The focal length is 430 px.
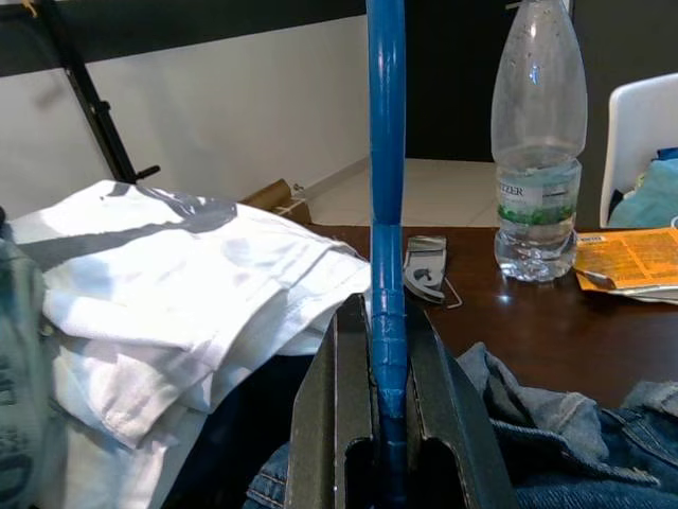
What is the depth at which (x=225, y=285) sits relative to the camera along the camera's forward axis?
234 millimetres

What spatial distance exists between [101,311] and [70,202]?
5.46 inches

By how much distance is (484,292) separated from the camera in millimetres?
438

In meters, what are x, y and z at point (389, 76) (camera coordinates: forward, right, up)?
(0.075, 0.009, 0.030)

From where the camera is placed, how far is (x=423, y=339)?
8.4 centimetres

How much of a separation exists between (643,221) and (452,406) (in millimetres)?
997

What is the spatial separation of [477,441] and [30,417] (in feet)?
0.695

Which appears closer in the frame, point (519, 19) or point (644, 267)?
point (519, 19)

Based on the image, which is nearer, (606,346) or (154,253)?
(154,253)

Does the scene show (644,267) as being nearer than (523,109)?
No

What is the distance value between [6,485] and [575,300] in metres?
0.432

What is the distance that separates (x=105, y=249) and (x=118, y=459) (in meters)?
0.121

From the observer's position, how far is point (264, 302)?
0.225m

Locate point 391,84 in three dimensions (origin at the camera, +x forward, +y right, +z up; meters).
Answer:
(0.075, 0.009, 0.029)

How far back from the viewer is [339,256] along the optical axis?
11.34 inches

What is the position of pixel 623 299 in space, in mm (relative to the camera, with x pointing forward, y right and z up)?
(392, 263, -48)

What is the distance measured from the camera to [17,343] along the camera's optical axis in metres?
0.203

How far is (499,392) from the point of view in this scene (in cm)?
28.4

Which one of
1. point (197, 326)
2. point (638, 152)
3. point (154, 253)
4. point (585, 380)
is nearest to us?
point (197, 326)

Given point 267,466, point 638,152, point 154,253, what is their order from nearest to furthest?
1. point 267,466
2. point 154,253
3. point 638,152

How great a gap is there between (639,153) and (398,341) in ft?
3.747

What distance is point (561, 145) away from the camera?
1.227 ft

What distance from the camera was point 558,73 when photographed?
346 mm
